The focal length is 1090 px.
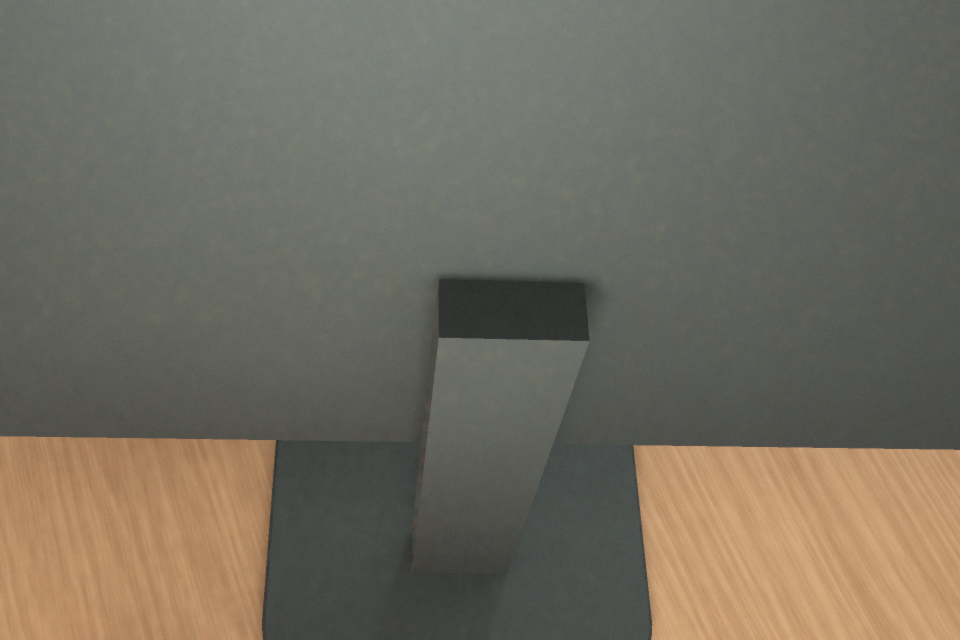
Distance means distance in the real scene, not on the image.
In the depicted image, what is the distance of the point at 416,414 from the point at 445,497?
0.047m

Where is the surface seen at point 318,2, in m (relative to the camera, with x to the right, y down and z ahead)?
(-0.043, -0.084, 0.289)

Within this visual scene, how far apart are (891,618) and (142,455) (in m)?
0.457

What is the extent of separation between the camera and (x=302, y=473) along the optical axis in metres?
0.647

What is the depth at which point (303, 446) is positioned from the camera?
656 mm

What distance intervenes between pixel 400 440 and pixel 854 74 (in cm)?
28.9

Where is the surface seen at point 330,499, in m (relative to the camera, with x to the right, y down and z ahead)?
(-0.088, 0.106, 0.640)

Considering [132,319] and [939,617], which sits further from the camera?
[939,617]

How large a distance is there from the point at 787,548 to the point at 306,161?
440mm

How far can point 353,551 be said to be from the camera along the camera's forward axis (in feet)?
2.052

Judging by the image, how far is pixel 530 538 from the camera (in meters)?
0.639

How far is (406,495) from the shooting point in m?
0.646

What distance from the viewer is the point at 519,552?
0.634 metres

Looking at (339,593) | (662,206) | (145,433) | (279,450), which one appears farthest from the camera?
(279,450)

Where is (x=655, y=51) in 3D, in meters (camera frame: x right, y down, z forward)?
(0.050, -0.076, 0.308)

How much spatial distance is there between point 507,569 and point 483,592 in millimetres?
19

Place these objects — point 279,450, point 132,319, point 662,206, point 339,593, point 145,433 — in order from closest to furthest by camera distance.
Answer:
1. point 662,206
2. point 132,319
3. point 145,433
4. point 339,593
5. point 279,450

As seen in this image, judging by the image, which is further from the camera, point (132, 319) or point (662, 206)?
point (132, 319)

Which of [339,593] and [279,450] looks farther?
[279,450]

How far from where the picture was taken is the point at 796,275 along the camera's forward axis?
16.18 inches

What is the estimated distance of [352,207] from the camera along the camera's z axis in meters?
0.367

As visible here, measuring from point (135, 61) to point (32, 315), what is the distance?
15.6 cm

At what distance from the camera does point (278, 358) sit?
0.456 m
